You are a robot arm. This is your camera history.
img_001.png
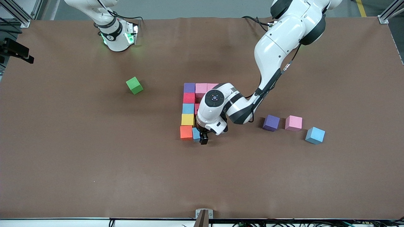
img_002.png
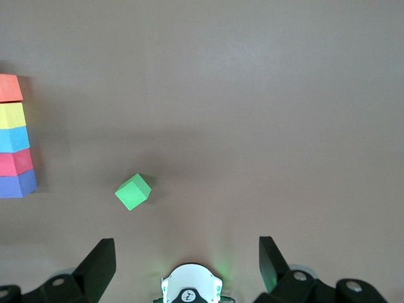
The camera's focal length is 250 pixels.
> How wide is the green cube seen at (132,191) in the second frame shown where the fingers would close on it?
roughly 8.1 centimeters
